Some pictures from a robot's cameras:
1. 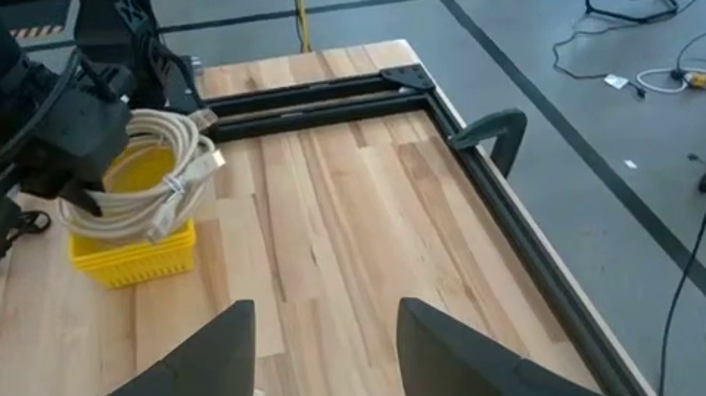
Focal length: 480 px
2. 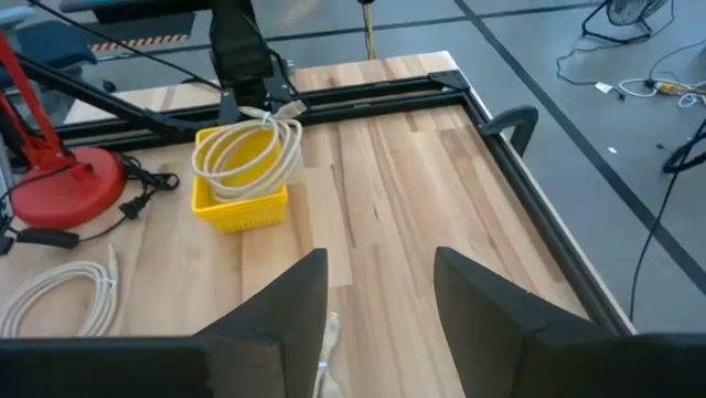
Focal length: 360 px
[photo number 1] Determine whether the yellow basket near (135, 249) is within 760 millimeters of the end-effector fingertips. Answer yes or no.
Yes
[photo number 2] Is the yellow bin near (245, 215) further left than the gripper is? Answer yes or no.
Yes
